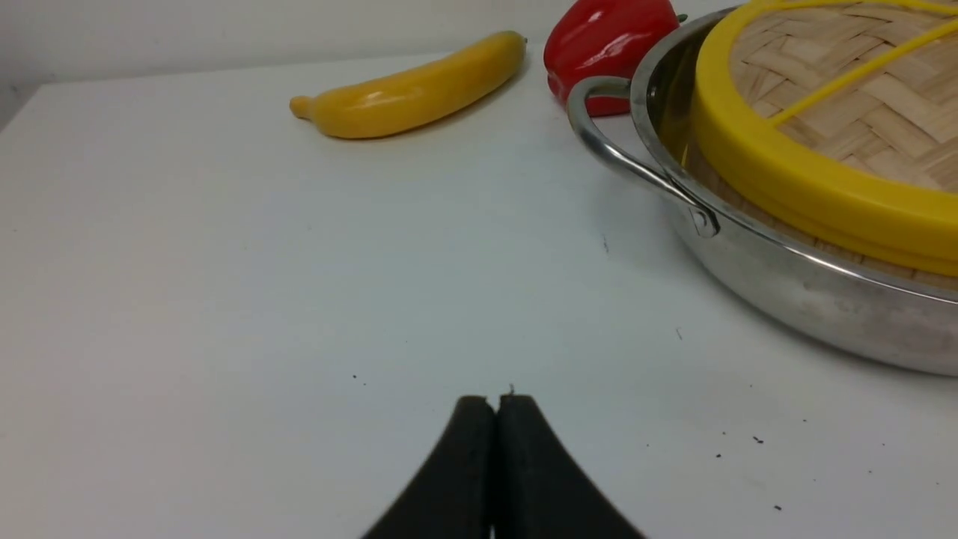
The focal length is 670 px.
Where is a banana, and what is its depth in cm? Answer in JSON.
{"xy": [380, 107], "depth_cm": 45.2}
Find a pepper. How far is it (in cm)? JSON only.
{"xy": [607, 32], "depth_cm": 43.2}
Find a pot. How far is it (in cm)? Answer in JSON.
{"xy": [870, 311], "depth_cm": 24.4}
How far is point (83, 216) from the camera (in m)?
0.412
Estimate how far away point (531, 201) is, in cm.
39.6
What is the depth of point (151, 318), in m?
0.339
